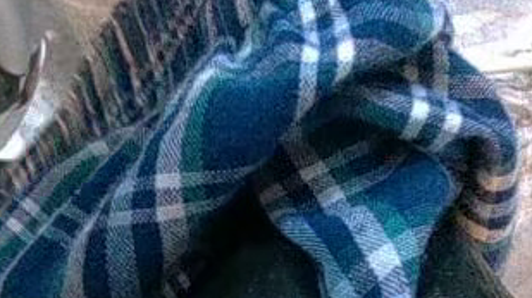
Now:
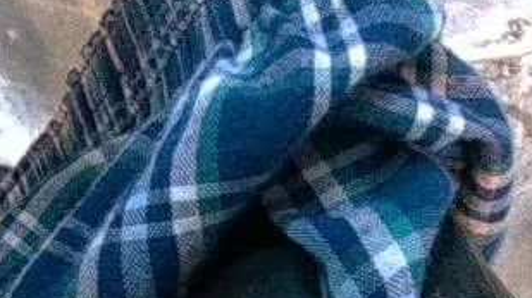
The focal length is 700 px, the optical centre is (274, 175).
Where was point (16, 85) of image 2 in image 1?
[54, 85]
